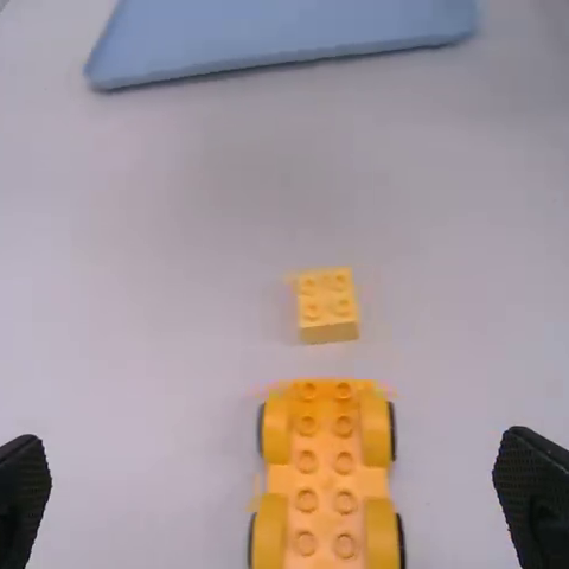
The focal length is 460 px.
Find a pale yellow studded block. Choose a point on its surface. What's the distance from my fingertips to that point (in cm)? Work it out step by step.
Where the fingertips would meet: at (272, 457), depth ≈ 9.5 cm
Pale yellow studded block: at (326, 301), depth ≈ 25.4 cm
Forward = object depth − fingertip depth = 25.4 − 9.5 = 15.9 cm
Right of the fingertips ≈ 3.1 cm
Down from the fingertips ≈ -2.8 cm
Total distance = √(forward² + right² + down²) = √(15.9² + 3.1² + (-2.8)²) = 16.4 cm
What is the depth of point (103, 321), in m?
0.29
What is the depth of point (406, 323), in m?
0.26
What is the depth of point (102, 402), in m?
0.26
